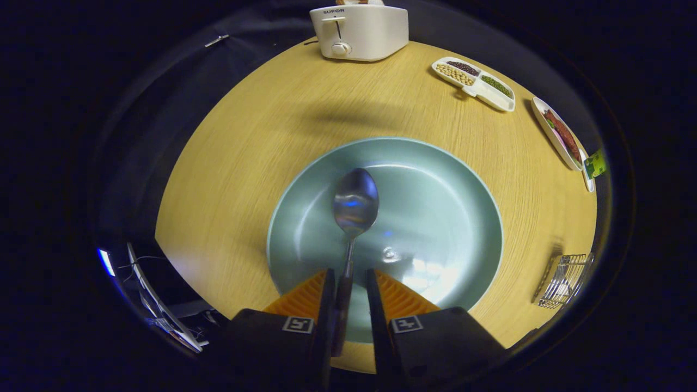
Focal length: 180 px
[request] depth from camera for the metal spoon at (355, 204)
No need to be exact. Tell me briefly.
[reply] Estimated at 151 millimeters.
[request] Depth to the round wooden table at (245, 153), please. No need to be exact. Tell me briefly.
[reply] 207 millimeters from the camera.
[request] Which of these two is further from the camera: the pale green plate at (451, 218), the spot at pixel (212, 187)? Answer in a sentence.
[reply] That would be the spot at pixel (212, 187).
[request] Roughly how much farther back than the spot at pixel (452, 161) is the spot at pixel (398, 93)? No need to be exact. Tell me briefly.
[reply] About 60 millimeters.
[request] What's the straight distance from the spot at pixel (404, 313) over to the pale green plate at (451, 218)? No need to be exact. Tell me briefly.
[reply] Straight line: 109 millimeters.
